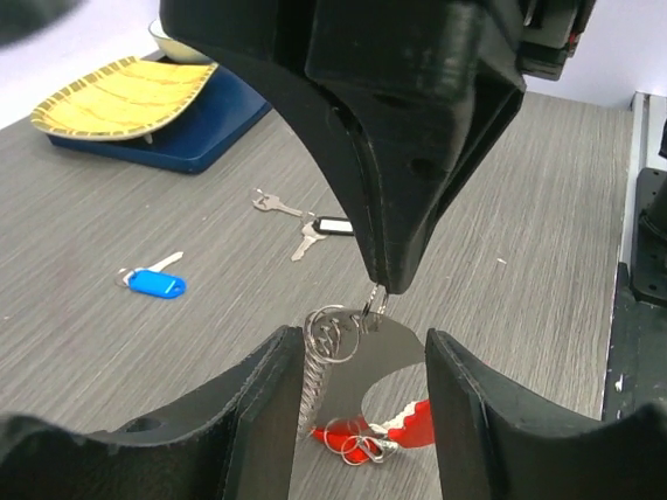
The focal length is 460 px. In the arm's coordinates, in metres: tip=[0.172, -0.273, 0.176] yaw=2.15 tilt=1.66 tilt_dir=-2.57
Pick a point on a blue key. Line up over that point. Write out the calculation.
Blue key: at (159, 285)
Spot straight below the gripper: (364, 338)
Offset right in the picture ≈ -0.172 m
Offset up in the picture ≈ 0.172 m
Picture right, in the arm's axes = (cos(yaw), sin(yaw)) = (cos(2.15), sin(2.15)) = (-0.547, 0.837)
Picture up, in the arm's axes = (-sin(yaw), cos(yaw)) = (-0.837, -0.547)
Move = offset right · picture right + offset up · picture up = -0.172 · (-0.547, 0.837) + 0.172 · (-0.837, -0.547) = (-0.050, -0.238) m
New position = tip + move = (0.172, -0.273) + (-0.050, -0.238) = (0.122, -0.511) m
Distance to move = √((-0.050)² + (-0.238)²) = 0.243 m
Already lined up (within 0.02 m)? 0.243 ≥ 0.02, so no
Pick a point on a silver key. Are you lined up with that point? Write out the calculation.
Silver key: at (312, 236)
Spot straight below the gripper: (364, 338)
Offset right in the picture ≈ -0.052 m
Offset up in the picture ≈ 0.236 m
Picture right, in the arm's axes = (cos(yaw), sin(yaw)) = (cos(2.15), sin(2.15)) = (-0.547, 0.837)
Picture up, in the arm's axes = (-sin(yaw), cos(yaw)) = (-0.837, -0.547)
Move = offset right · picture right + offset up · picture up = -0.052 · (-0.547, 0.837) + 0.236 · (-0.837, -0.547) = (-0.169, -0.173) m
New position = tip + move = (0.172, -0.273) + (-0.169, -0.173) = (0.003, -0.446) m
Distance to move = √((-0.169)² + (-0.173)²) = 0.242 m
Lined up (within 0.02 m)? 0.242 ≥ 0.02, so no
